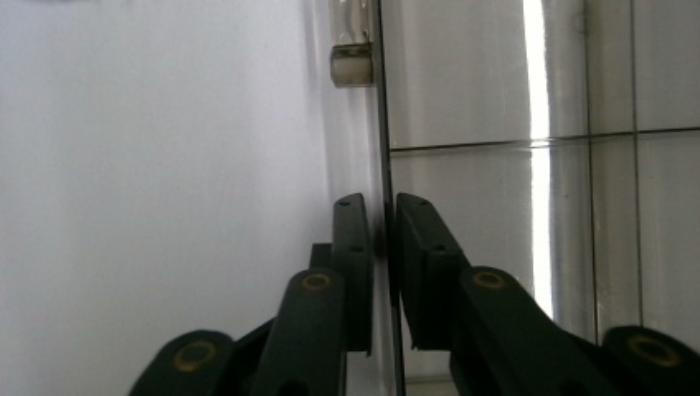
Q1. Estimate depth: pixel (x=548, y=15). Tell me briefly.
A1. 11.0 centimetres or so.

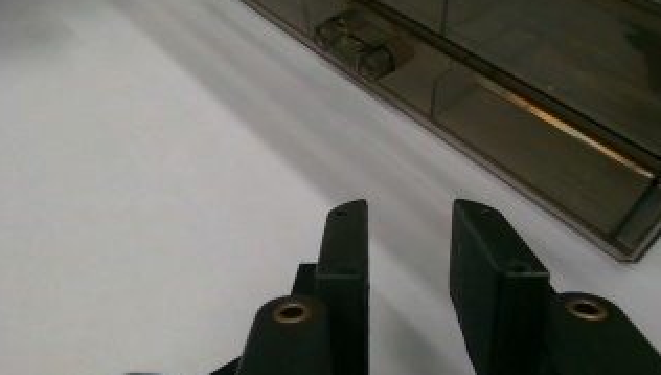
Q2. Estimate depth: pixel (x=193, y=168). Tell me briefly.
A2. 16.7 centimetres or so.

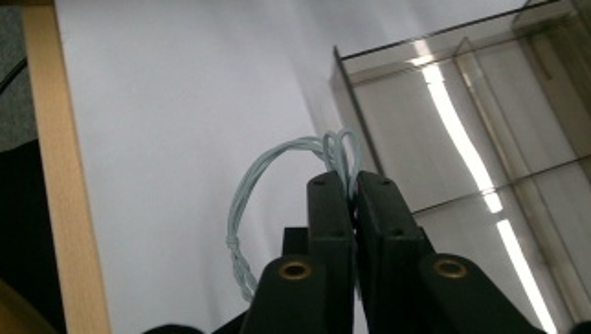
Q3. Estimate depth: pixel (x=37, y=166). Tell me briefly.
A3. 31.6 centimetres or so.

